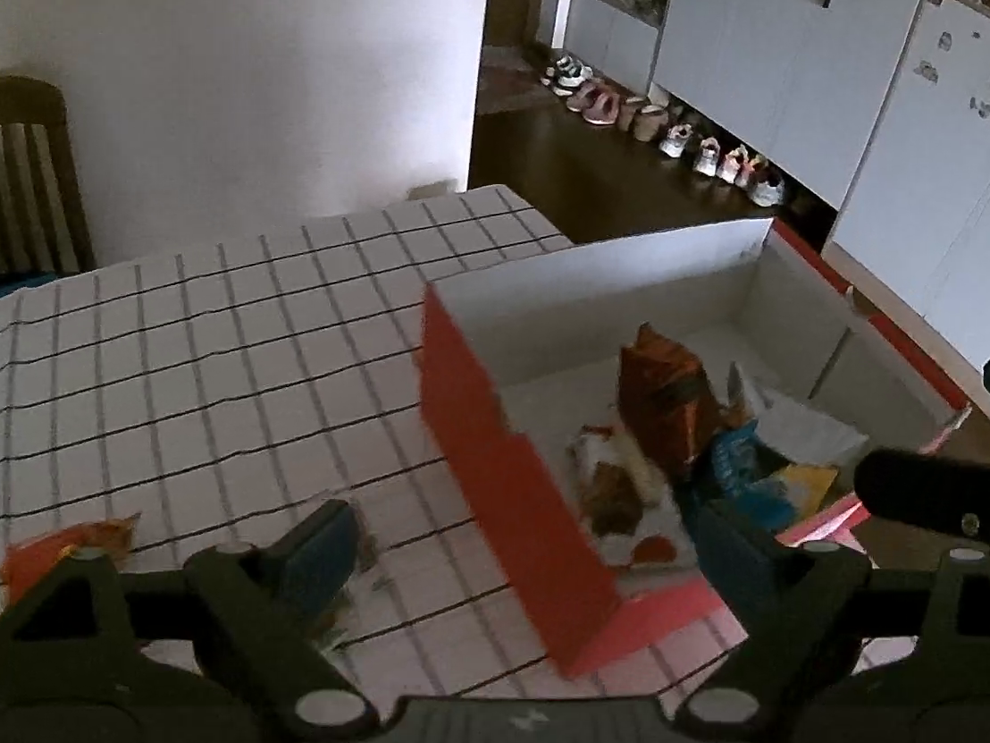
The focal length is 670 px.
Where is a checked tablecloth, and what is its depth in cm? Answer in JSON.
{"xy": [177, 364], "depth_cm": 43.7}
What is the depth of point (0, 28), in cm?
71.2
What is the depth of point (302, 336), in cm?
47.4
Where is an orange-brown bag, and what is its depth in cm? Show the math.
Location: (666, 395)
Opposite edges: (620, 354), (708, 445)
Span in the image = sqrt((708 - 620)^2 + (445 - 354)^2) = 127 px
Actual span ≈ 7.7 cm
Distance = focal length * actual span / span in the image = 670 * 7.7 / 127 = 40.6 cm
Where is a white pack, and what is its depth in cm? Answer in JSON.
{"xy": [803, 429], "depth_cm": 42.5}
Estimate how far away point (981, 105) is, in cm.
137.6
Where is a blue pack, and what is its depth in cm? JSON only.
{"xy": [741, 480], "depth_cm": 37.7}
